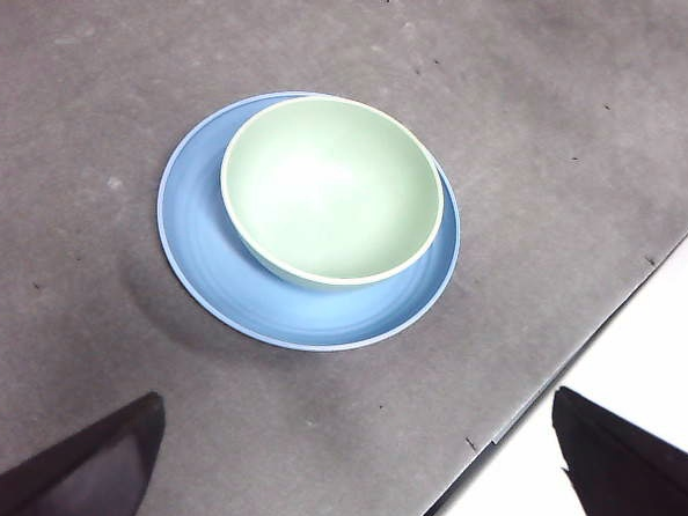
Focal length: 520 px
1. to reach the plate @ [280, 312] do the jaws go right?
no
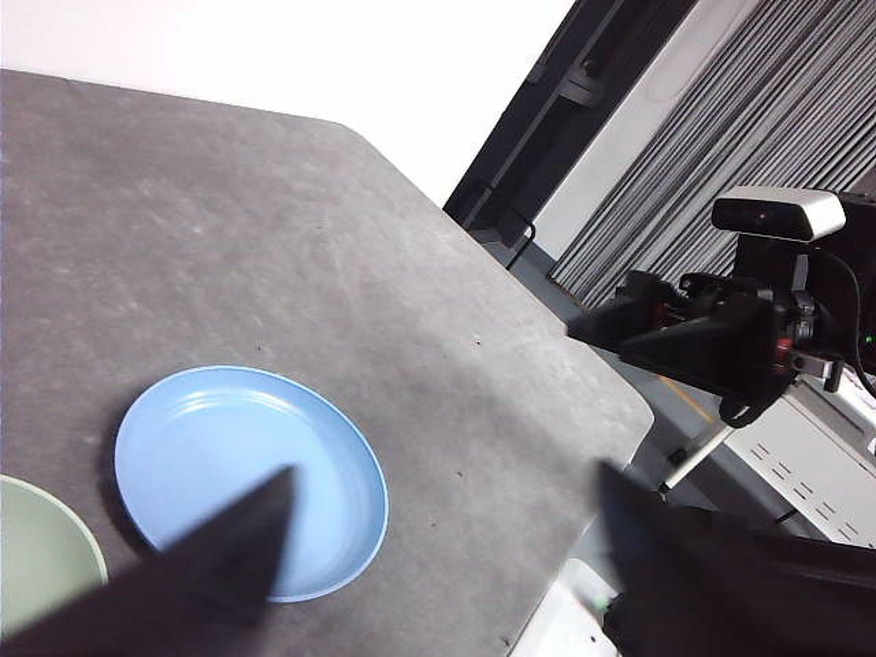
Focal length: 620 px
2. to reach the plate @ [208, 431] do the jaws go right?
no
